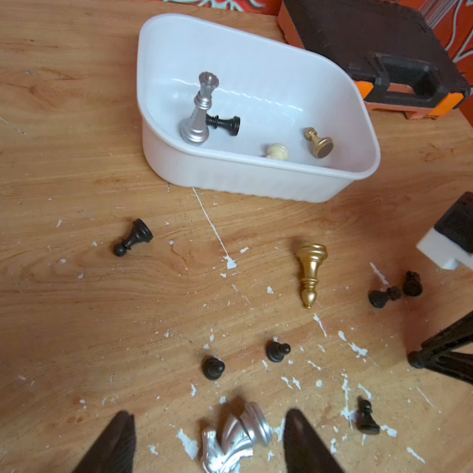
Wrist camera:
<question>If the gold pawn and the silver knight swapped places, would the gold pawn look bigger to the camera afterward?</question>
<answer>Yes</answer>
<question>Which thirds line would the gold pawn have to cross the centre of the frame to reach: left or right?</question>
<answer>Left</answer>
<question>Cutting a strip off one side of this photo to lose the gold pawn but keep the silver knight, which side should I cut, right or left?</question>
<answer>Right</answer>
